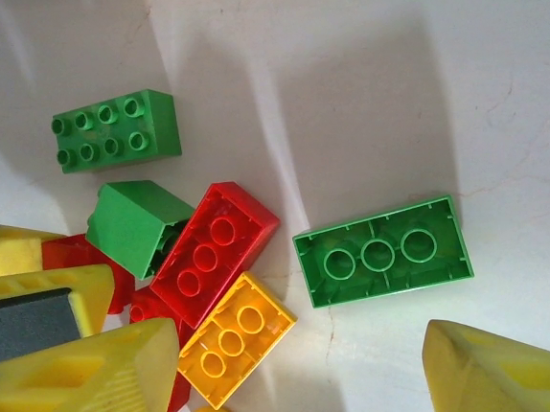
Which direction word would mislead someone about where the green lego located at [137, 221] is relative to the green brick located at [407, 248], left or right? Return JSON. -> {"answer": "right"}
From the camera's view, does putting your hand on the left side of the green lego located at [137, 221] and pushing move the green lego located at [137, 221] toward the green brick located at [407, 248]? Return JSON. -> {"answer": "yes"}
